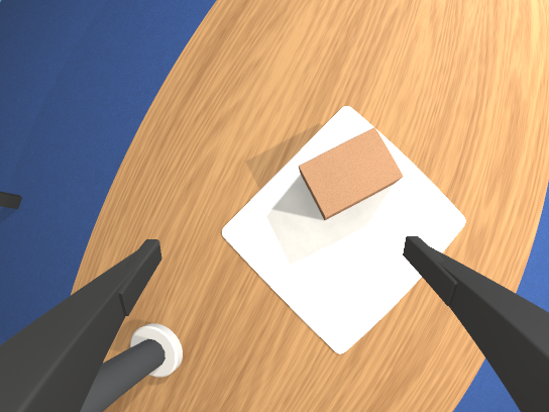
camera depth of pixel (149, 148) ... 19.4 inches
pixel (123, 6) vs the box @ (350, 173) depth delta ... 50.9 inches
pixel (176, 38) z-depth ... 61.5 inches
